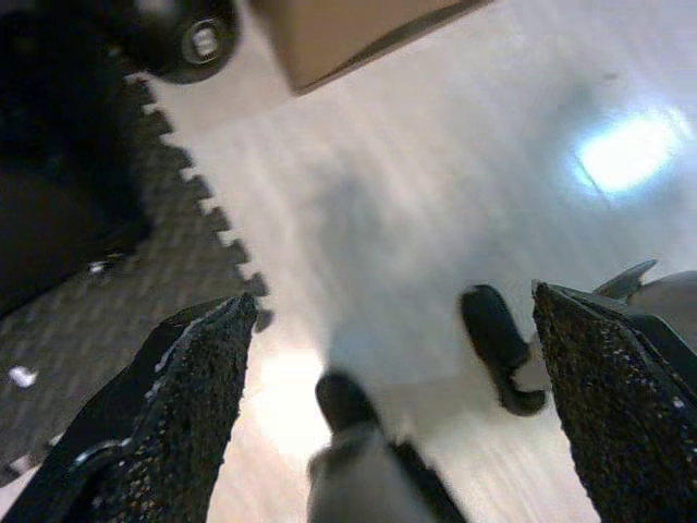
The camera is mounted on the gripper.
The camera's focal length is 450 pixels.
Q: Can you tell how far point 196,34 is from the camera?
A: roughly 0.592 m
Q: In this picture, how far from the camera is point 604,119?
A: roughly 0.692 m
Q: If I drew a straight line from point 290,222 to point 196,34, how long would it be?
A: roughly 0.281 m
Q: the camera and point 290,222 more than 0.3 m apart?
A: yep
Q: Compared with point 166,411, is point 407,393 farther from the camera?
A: yep
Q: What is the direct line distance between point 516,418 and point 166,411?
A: roughly 0.640 m
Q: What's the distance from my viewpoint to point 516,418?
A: roughly 0.616 m
